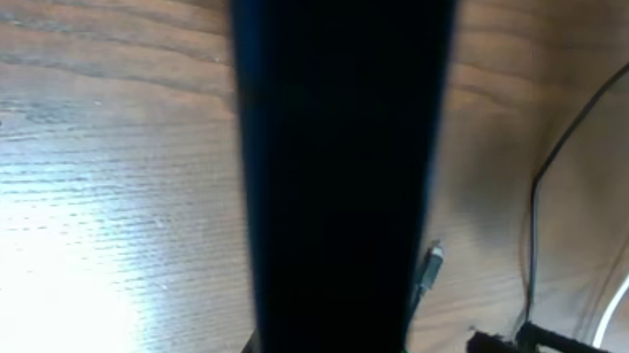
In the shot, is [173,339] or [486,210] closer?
[173,339]

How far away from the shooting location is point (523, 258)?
433 mm

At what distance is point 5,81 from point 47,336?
122mm

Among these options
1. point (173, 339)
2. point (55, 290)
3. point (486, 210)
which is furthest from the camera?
point (486, 210)

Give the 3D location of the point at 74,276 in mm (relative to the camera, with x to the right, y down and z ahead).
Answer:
(-109, 45, 244)

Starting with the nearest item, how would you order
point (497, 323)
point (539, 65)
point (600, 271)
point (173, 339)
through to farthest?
1. point (173, 339)
2. point (539, 65)
3. point (497, 323)
4. point (600, 271)

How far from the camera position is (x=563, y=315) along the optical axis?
0.513m

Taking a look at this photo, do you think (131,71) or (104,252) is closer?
(131,71)

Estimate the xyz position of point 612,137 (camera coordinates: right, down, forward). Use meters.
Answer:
(0.249, -0.033, 0.428)

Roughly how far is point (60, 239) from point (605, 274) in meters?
0.507

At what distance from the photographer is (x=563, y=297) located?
0.499 metres

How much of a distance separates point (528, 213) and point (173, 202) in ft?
0.932

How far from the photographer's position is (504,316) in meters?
0.456

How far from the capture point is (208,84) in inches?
9.33

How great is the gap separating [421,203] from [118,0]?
0.221 meters

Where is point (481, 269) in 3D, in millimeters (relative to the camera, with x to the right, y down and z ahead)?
(130, 72, 409)

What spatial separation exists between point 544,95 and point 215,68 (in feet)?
0.791

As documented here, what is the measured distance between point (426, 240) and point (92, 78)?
23.8 centimetres

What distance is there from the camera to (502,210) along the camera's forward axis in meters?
0.391

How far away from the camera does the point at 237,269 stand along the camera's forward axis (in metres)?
0.289

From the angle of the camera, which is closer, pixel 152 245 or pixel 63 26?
pixel 63 26

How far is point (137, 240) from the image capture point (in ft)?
0.828

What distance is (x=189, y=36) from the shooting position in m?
0.223
